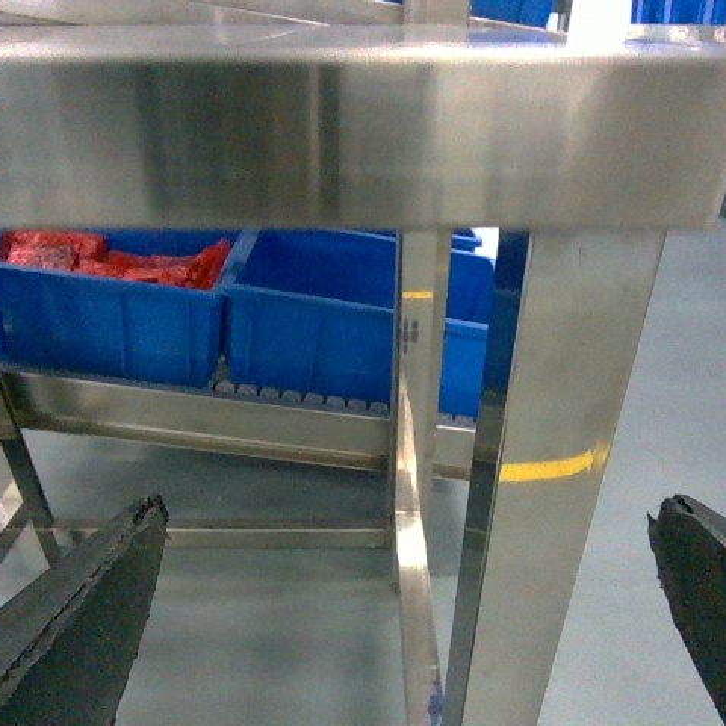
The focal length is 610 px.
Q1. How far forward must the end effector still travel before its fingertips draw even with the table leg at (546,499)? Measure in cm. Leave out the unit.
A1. 8.0

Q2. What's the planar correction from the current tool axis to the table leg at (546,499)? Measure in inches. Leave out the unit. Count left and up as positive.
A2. -2.2, -2.7

